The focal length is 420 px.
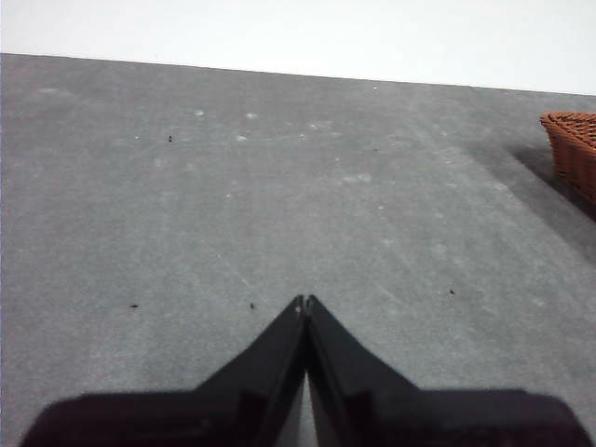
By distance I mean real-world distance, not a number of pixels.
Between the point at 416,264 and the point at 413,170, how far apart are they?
167 millimetres

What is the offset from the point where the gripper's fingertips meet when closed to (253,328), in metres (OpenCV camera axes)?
(-0.031, 0.037, 0.128)

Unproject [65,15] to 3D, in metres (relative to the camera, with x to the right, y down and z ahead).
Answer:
(-0.345, -0.301, 0.610)

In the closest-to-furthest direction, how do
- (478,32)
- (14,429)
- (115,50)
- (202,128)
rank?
(14,429) < (202,128) < (115,50) < (478,32)

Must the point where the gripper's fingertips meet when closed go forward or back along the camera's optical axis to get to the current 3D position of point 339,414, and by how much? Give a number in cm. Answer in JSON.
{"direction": "back", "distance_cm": 5.5}

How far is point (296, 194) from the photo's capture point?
397mm

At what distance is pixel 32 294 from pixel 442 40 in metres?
0.71

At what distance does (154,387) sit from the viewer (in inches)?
8.72

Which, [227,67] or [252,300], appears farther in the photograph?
[227,67]

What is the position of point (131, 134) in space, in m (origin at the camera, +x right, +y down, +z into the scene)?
(-0.186, -0.096, 0.456)

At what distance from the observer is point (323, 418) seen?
9.7cm

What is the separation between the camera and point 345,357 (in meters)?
0.09

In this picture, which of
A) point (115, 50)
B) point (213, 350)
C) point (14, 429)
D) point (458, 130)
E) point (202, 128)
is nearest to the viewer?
point (14, 429)

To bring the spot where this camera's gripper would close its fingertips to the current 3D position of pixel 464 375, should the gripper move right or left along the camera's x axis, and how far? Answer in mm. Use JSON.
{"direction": "right", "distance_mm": 94}

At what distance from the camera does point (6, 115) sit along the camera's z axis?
1.499 feet

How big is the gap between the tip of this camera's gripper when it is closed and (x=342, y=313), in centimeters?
15.3

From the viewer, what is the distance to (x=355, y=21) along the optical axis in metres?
0.69

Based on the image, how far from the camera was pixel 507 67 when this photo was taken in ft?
2.54

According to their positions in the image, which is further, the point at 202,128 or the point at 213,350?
the point at 202,128

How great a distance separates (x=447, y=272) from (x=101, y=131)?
1.226 ft

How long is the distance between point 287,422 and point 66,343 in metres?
0.19

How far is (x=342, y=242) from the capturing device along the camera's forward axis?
34.3 cm

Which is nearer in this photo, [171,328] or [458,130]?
[171,328]

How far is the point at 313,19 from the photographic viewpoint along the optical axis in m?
0.67

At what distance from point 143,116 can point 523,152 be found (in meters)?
0.48

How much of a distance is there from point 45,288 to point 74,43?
0.51 m

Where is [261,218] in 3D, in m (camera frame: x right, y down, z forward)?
(-0.037, -0.005, 0.358)
